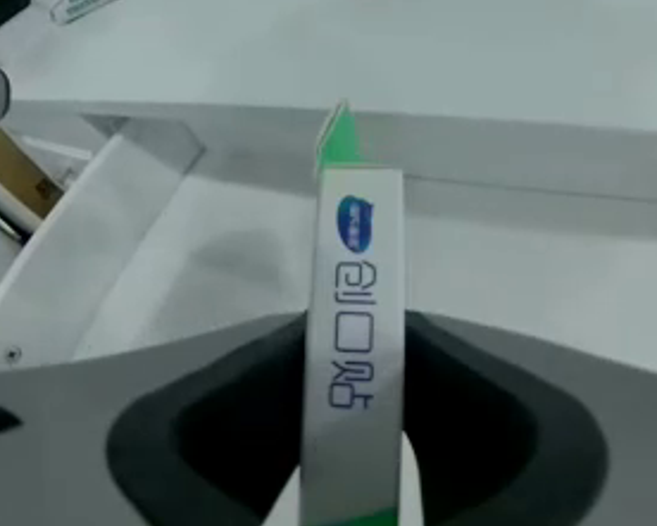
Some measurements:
(1) What's the distance from my viewpoint to the box at (355, 336), in cm?
Solution: 10.0 cm.
(2) depth from camera for the spot at pixel (612, 103)
In cm, please.
Solution: 10.3 cm.
(3) how far is it the spot at pixel (612, 103) to the box at (355, 336)
In cm, please.
Solution: 12.5 cm.
(4) How far is the spot at pixel (86, 115) away from the spot at pixel (472, 15), in cm?
Solution: 32.4 cm.
(5) Tell me: the spot at pixel (346, 139) or the spot at pixel (86, 115), which is nearer the camera?
Solution: The spot at pixel (346, 139).
(6) What's the distance to the spot at pixel (305, 196) from the camera position, in cm?
Solution: 29.8 cm.
(7) how far away is the spot at pixel (96, 53) from the camera in this shot
In cm, please.
Solution: 29.8 cm.
(8) Given the spot at pixel (472, 15) and the spot at pixel (353, 203), return the one farther from the camera.
Solution: The spot at pixel (472, 15).
